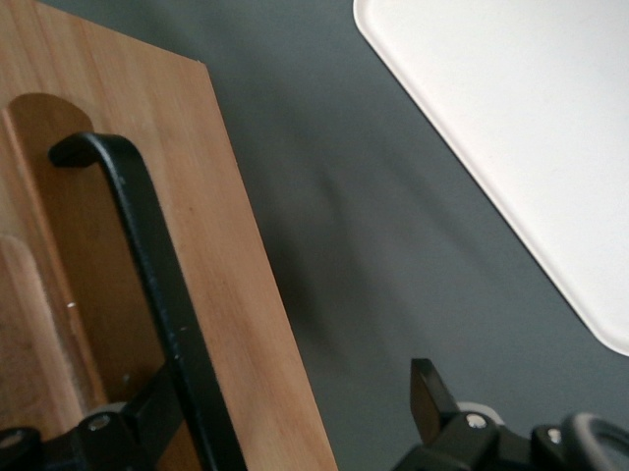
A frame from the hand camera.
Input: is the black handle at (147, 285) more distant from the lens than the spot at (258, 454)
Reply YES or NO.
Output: NO
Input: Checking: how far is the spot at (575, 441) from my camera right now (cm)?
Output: 8.5 cm
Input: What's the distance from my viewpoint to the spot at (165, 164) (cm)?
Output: 18.8 cm
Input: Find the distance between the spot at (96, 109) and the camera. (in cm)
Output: 16.3 cm
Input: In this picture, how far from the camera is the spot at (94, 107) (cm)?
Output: 16.3 cm
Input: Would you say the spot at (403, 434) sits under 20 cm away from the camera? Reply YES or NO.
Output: NO
